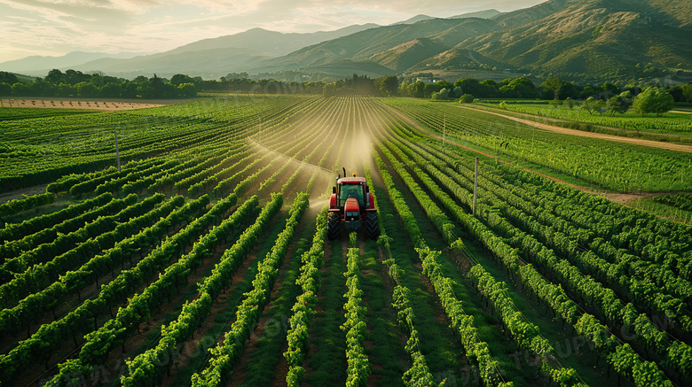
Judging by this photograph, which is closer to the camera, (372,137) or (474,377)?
(474,377)

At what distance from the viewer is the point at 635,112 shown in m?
79.8

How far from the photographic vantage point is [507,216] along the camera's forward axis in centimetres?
2236

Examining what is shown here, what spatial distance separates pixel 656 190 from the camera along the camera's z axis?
1152 inches

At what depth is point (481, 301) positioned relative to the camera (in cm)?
1453

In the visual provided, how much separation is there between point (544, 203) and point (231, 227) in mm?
18135

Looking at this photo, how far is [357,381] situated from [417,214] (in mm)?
15991

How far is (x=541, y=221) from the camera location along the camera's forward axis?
2088 centimetres

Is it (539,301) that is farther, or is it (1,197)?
(1,197)

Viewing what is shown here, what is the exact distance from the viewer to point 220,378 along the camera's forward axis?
945 centimetres

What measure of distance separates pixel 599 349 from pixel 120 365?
13610 mm

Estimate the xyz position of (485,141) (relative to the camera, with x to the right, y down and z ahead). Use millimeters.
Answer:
(18456, -6914, 51000)

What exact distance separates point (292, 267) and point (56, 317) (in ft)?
28.4

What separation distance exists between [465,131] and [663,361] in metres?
53.0

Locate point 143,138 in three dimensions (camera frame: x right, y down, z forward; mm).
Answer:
(-28416, -7710, 54125)

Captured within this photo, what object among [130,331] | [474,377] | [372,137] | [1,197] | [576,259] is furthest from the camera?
[372,137]

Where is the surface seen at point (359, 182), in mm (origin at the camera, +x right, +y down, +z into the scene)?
(699, -542, 19641)

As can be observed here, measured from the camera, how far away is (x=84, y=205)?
962 inches

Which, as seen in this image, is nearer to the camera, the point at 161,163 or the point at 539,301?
the point at 539,301

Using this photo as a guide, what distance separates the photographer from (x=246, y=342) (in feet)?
39.5

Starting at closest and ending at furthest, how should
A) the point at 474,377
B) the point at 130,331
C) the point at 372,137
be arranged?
1. the point at 474,377
2. the point at 130,331
3. the point at 372,137

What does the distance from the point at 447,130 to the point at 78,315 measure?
58.6 metres

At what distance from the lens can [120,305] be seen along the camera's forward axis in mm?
14273
